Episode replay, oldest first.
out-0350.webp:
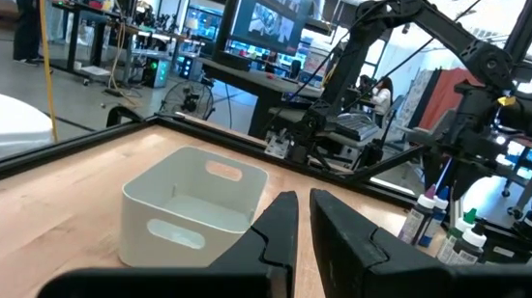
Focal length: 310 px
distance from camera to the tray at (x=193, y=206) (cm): 46.8
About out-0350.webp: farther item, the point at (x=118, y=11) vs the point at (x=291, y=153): point at (x=118, y=11)
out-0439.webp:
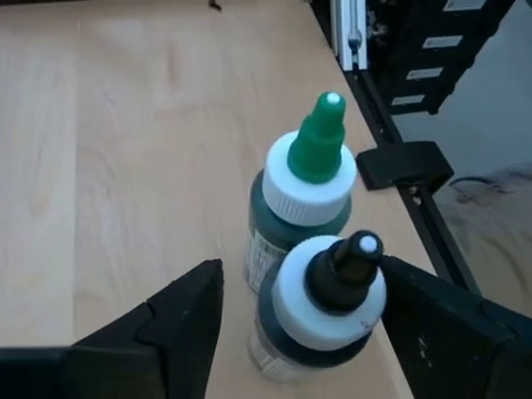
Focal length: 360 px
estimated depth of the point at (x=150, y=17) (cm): 27.6
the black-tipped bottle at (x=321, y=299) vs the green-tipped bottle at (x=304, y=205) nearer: black-tipped bottle
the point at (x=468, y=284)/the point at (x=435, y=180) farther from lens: point at (x=435, y=180)
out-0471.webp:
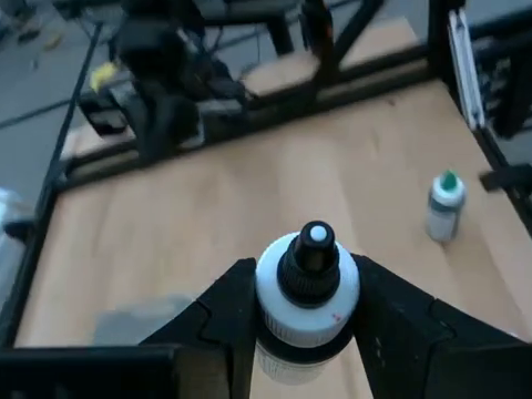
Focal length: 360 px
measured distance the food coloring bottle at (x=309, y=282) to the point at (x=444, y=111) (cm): 53.8
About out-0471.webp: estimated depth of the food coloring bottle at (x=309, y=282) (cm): 7.9
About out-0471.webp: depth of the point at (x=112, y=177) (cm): 68.8
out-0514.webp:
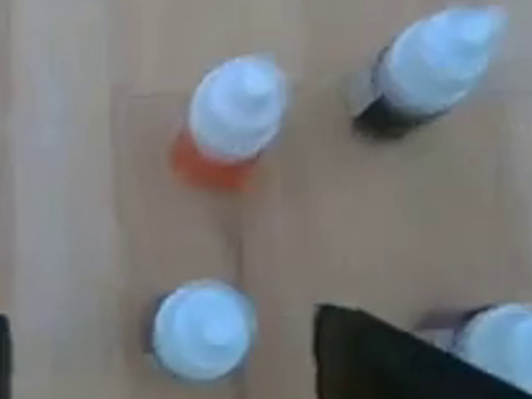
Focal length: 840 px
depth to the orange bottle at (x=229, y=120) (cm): 16.1
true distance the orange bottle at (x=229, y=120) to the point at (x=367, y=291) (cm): 6.1
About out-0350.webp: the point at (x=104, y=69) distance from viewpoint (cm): 442.4
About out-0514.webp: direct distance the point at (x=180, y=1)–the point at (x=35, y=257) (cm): 7.2
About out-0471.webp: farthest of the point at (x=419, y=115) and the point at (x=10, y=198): point at (x=10, y=198)
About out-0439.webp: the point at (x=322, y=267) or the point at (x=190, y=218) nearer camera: point at (x=322, y=267)
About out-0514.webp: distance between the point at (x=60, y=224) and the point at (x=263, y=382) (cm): 5.7
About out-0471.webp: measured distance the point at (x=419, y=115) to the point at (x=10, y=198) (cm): 127.1
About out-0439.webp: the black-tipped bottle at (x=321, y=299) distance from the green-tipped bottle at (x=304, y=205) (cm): 2.9
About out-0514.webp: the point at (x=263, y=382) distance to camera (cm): 19.2
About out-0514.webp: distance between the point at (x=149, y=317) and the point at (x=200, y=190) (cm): 3.2
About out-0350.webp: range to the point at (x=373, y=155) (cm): 86.6
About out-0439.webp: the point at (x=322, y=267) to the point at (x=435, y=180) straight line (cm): 17.4
